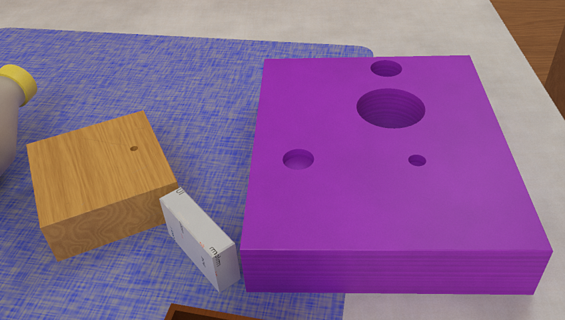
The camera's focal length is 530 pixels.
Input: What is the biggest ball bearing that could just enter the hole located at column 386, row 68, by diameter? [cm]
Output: 2.3 cm
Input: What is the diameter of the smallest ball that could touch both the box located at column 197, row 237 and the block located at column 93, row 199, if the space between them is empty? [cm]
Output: 0.7 cm
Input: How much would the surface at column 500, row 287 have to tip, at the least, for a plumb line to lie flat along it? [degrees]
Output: 0 degrees
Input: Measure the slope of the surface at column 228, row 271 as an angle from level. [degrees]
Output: 90 degrees
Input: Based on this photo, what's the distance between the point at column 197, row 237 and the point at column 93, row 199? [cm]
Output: 7.4 cm
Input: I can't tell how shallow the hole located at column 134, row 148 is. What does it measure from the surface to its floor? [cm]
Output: 0.3 cm
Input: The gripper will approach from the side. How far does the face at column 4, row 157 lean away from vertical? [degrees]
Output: 14 degrees
